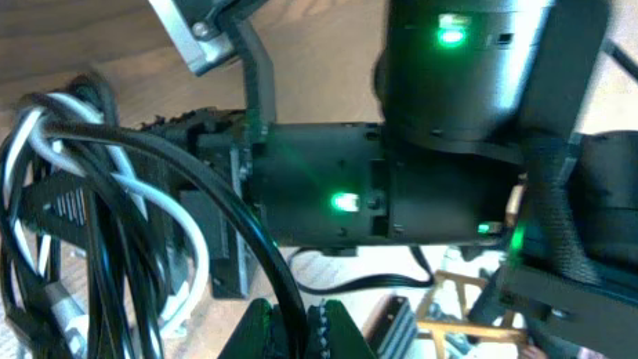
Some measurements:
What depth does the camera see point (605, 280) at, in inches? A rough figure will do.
6 in
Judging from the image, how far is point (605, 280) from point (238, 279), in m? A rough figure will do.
0.13 m
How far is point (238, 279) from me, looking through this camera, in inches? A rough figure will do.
7 in
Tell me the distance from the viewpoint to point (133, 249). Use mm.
135 mm
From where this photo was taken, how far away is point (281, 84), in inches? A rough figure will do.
18 in
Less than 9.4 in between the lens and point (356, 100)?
no
